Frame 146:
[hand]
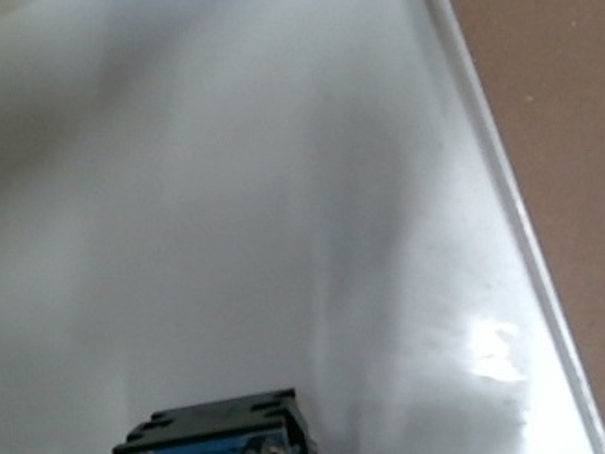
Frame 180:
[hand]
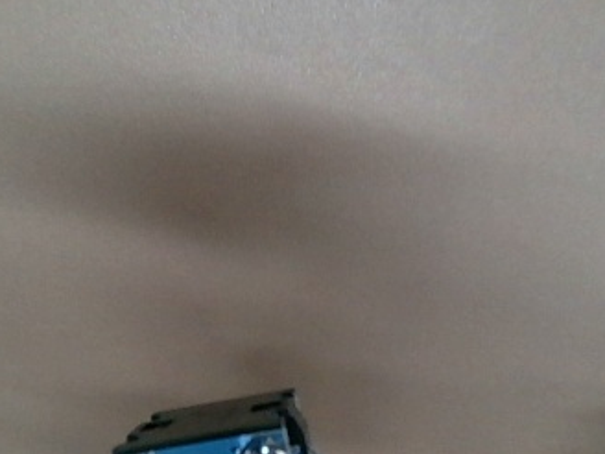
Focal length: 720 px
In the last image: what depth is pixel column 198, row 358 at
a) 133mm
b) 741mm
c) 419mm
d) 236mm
d
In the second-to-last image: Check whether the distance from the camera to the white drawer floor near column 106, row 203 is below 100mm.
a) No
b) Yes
a
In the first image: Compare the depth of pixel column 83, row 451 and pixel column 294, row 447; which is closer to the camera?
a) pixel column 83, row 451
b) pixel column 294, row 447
b
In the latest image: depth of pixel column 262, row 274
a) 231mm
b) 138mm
a
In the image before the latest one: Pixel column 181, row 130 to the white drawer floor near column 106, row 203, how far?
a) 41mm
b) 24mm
b
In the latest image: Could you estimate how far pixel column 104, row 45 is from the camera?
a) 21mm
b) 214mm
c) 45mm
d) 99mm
b
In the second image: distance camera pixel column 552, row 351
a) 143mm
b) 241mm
b
